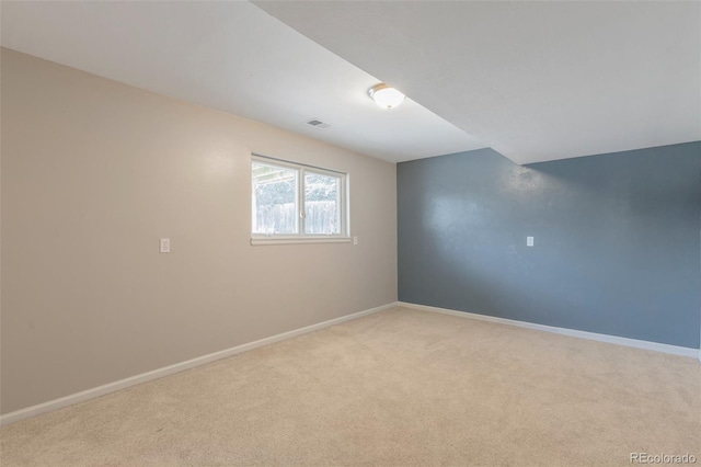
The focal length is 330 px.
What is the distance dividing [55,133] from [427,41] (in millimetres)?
2465

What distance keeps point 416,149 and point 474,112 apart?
7.10 feet

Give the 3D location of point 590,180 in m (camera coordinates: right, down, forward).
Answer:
(2.74, -0.60, 3.79)

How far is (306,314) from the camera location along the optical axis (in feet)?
13.0

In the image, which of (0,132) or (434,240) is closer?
(0,132)

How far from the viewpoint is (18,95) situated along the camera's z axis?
211 cm

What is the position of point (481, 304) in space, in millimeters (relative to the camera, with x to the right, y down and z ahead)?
(1794, 968, 4566)

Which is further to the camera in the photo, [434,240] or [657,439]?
[434,240]

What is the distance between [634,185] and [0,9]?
5.21 meters

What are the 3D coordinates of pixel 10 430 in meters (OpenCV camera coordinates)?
(-2.04, 1.18, 2.00)

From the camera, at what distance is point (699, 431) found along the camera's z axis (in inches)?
77.1

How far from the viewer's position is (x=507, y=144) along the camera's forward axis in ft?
10.7

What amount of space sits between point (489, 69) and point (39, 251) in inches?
118

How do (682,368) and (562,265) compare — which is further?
(562,265)

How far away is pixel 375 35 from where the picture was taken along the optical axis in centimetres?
149

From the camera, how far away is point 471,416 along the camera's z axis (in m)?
2.13

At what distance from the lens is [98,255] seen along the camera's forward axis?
243 cm

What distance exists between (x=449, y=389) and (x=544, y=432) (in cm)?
67

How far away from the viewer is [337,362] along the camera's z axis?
9.96 ft

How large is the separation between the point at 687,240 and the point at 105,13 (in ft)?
16.5

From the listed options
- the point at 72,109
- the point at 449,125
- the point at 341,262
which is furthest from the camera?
the point at 341,262

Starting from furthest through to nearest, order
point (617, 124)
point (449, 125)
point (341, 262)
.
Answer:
point (341, 262) → point (449, 125) → point (617, 124)

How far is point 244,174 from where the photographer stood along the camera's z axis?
11.0 ft
